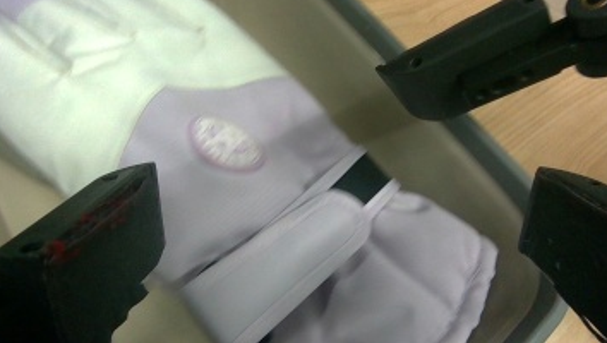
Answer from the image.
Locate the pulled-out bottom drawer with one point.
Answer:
I can't spot any pulled-out bottom drawer.
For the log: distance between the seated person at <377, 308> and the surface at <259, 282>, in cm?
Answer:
The camera can't see the seated person from here.
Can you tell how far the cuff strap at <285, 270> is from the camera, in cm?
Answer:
Around 12.3 centimetres.
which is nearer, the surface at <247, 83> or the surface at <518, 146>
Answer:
The surface at <247, 83>.
